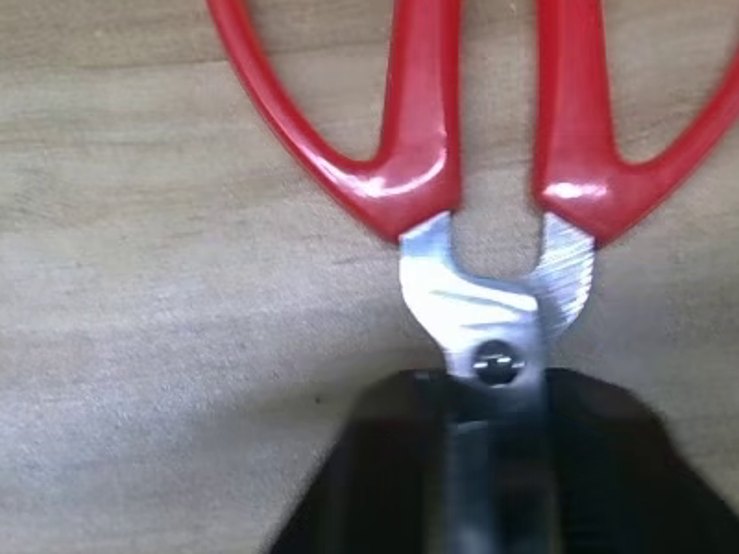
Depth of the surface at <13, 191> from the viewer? Roughly 114 mm from the viewpoint.
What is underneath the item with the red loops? A wood-grain surface
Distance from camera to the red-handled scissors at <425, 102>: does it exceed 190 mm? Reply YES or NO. NO
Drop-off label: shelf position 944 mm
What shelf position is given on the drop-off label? 944 mm
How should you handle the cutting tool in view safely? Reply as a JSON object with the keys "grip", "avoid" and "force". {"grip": "hold firmly near the pivot or by the handles", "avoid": "touching the sharp edges or pointing the tips at people", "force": "moderate"}
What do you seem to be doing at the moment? Gripping a pair of scissors
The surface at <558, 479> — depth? The depth is 88 mm.
